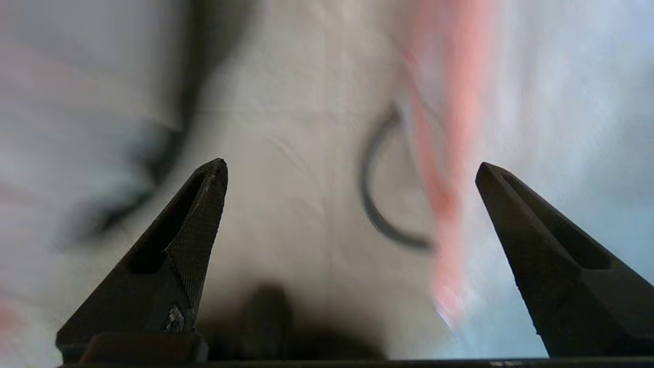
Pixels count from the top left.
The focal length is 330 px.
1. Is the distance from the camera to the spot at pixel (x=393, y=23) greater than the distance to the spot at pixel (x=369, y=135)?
no
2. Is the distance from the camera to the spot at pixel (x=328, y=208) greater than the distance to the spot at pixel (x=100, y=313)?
yes
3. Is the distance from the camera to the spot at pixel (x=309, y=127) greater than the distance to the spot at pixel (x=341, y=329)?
no
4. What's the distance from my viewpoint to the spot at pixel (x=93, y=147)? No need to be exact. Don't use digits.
forty-one centimetres
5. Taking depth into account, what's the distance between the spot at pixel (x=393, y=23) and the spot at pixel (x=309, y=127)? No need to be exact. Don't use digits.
fifteen centimetres
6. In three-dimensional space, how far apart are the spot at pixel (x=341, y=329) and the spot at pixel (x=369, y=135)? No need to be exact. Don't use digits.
thirty-nine centimetres
